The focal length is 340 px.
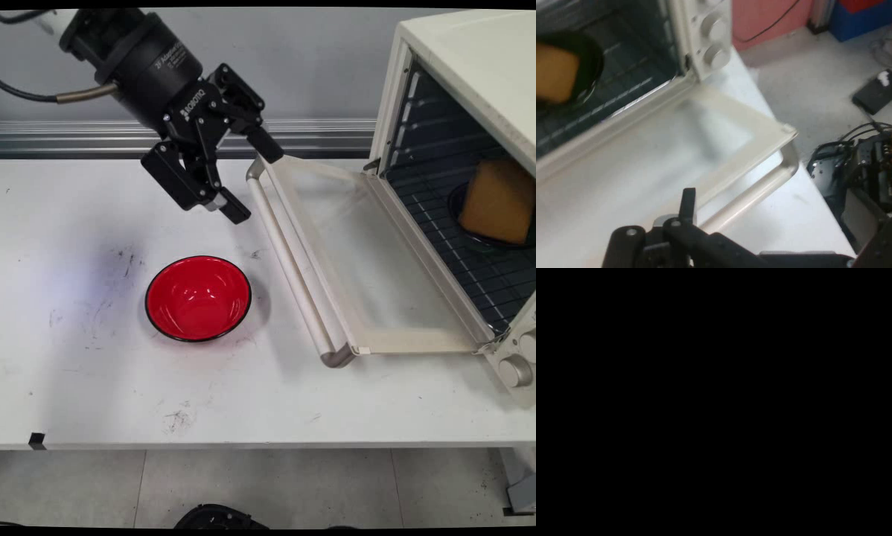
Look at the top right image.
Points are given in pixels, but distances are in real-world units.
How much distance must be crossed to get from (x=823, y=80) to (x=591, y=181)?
39.89 inches

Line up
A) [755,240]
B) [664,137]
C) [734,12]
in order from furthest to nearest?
[734,12] > [664,137] > [755,240]

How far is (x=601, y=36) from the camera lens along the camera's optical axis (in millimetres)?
649

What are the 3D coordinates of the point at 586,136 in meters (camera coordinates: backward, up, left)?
(-0.528, -0.005, 0.199)

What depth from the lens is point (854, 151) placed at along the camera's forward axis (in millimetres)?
852

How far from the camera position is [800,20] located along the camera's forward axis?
1.388m

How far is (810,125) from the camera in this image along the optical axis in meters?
1.192

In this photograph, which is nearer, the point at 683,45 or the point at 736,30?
the point at 683,45

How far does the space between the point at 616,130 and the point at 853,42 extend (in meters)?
1.172

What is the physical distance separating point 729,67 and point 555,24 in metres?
0.348

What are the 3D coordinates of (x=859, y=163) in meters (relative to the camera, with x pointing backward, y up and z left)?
(-0.790, -0.069, -0.338)

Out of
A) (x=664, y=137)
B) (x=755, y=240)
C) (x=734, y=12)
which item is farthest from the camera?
(x=734, y=12)

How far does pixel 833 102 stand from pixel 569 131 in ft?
3.177

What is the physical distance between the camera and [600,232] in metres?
0.492

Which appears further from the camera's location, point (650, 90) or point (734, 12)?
point (734, 12)

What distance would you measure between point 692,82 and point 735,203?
0.243 m

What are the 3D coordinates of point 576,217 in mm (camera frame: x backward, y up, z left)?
(-506, -125, 205)

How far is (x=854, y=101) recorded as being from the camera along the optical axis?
1234 millimetres

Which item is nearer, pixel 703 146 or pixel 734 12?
pixel 703 146

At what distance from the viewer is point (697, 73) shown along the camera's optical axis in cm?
55.9

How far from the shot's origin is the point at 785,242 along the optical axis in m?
0.477

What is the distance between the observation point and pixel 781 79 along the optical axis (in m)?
1.304

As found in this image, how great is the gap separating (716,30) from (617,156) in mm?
256
